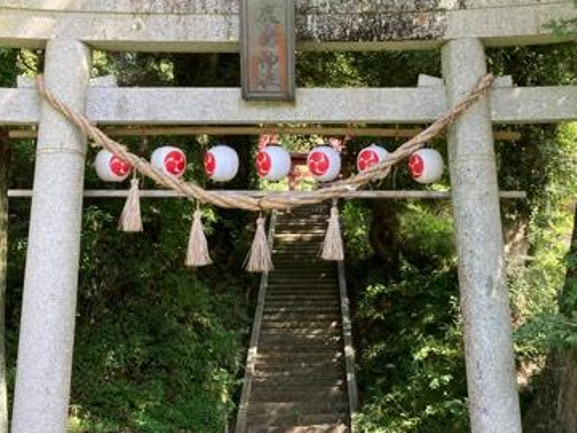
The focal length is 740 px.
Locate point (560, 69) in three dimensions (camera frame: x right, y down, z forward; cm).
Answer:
(309, -167, 815)

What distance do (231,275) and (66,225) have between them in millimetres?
8444

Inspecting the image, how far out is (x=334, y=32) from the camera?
18.7ft

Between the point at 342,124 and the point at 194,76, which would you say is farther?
the point at 194,76

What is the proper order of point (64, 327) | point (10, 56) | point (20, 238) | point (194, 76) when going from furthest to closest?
1. point (194, 76)
2. point (20, 238)
3. point (10, 56)
4. point (64, 327)

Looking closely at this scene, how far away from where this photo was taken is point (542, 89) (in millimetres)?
5469

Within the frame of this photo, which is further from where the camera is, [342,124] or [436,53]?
[436,53]

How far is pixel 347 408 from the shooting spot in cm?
1069

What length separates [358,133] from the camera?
5780mm

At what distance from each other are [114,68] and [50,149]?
4432 mm

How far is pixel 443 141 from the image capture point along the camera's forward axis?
26.7ft

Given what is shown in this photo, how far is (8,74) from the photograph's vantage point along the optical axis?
7.51 metres

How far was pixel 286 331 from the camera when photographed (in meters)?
13.0

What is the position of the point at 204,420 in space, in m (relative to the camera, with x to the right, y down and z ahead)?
(-1.10, 2.71, 10.22)

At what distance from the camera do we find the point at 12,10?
18.8ft

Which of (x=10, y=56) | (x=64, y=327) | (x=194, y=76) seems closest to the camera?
(x=64, y=327)

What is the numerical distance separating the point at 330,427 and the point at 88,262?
157 inches

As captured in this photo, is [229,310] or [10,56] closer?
[10,56]

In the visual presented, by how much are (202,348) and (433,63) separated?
225 inches

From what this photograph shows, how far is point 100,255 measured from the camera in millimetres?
10553

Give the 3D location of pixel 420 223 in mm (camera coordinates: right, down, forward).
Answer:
(2467, 134, 13715)

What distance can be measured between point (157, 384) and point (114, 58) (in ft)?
14.5

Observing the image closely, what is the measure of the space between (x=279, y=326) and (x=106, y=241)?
3.81m
